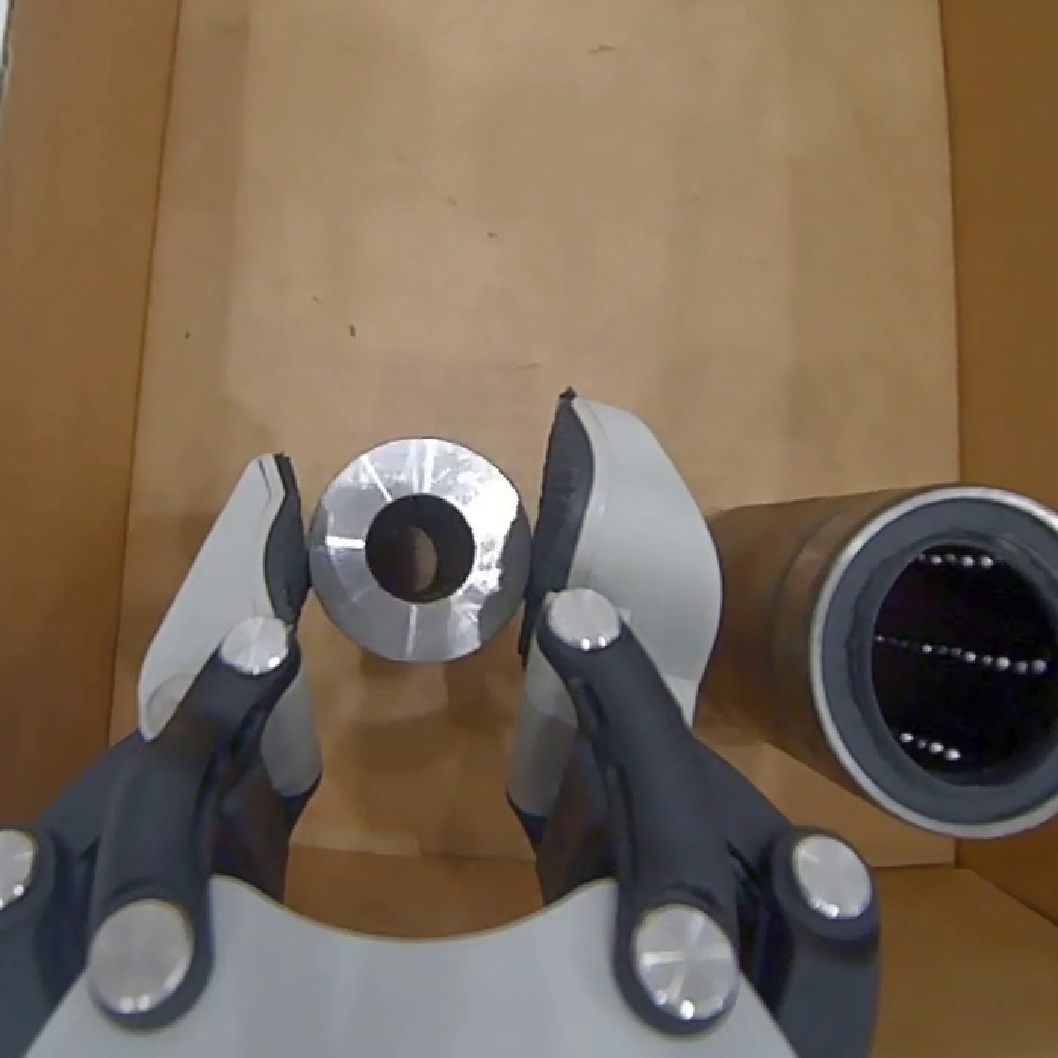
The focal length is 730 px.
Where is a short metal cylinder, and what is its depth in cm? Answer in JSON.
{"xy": [937, 607], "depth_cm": 12.2}
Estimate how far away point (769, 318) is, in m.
0.18
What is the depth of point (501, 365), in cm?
17.8
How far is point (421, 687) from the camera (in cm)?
17.0
